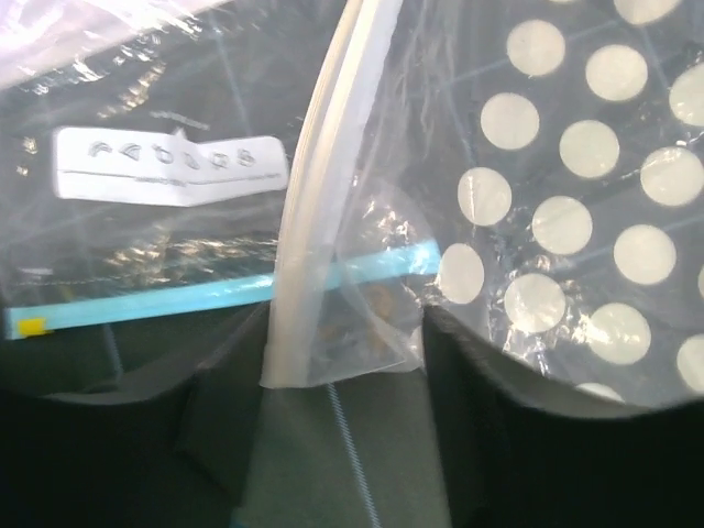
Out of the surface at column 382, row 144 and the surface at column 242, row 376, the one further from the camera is the surface at column 382, row 144.
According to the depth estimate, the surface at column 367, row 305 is 205mm from the camera.
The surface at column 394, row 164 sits 217mm from the camera.
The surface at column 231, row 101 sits 215mm from the camera.
